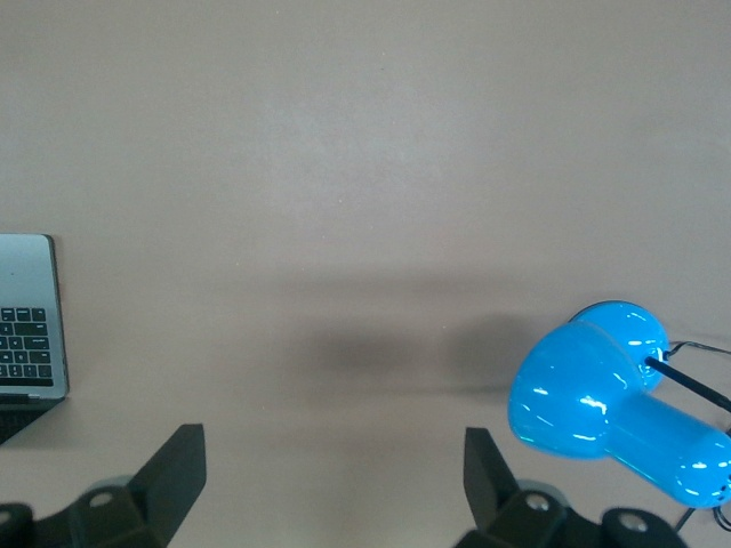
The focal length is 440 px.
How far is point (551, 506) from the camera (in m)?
0.10
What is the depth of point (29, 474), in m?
0.59
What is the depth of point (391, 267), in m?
0.55
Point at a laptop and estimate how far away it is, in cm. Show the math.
Location: (34, 379)
Opposite edges: (34, 234), (34, 420)
Size in the image = 420 - 234 = 186 px
Physical size ≈ 23.0 cm
Distance = focal length × physical size / size in the image = 440 × 23.0 / 186 = 54.4 cm
